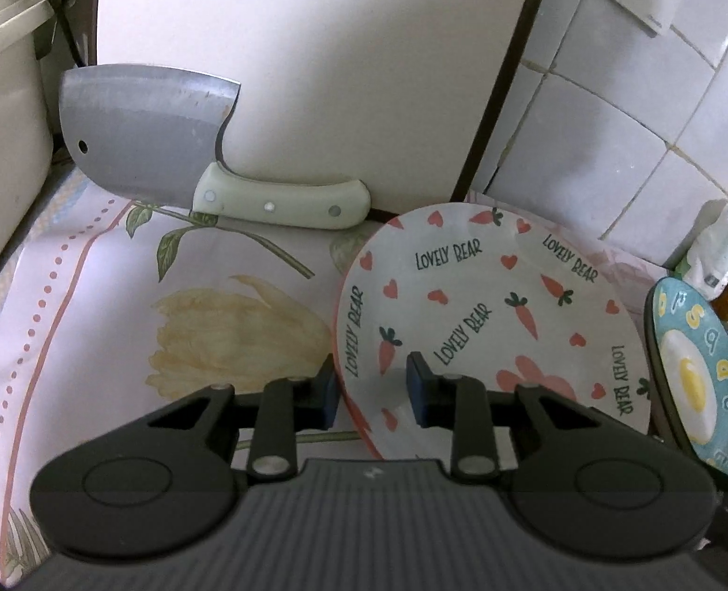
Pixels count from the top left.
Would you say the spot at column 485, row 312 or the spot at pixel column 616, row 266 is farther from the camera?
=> The spot at pixel column 616, row 266 is the farther one.
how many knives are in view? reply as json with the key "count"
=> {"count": 1}
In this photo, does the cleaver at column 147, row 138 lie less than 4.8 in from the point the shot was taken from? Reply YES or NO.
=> NO
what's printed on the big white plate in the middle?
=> it has carrots, little red hearts and the words "lovely bear" printed on it.
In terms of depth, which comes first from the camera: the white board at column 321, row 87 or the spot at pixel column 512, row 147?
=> I'd say the white board at column 321, row 87.
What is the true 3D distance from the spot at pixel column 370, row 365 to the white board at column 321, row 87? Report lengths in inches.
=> Somewhere around 5.9 in.
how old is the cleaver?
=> i can't tell how old the cleaver is from a photo.
